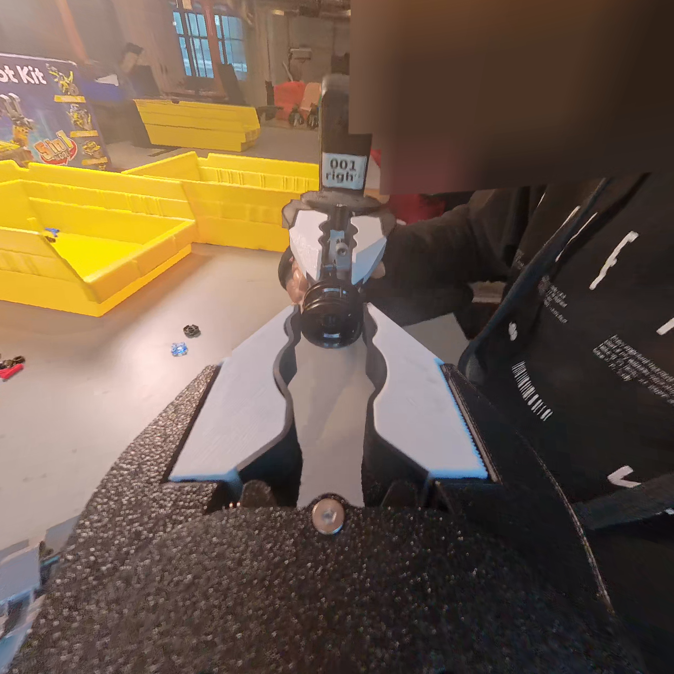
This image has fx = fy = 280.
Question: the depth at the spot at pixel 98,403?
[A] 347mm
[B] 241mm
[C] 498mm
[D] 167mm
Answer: B

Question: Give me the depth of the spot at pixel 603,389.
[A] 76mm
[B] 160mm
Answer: B

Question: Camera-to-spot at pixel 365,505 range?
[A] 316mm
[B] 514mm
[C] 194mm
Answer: C

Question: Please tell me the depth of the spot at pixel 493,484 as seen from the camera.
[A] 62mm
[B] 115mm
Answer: A

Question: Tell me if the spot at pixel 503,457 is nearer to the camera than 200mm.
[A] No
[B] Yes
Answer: B

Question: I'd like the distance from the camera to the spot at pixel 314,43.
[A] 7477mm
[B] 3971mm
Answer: B

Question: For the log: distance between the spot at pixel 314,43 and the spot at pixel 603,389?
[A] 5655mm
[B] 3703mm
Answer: A

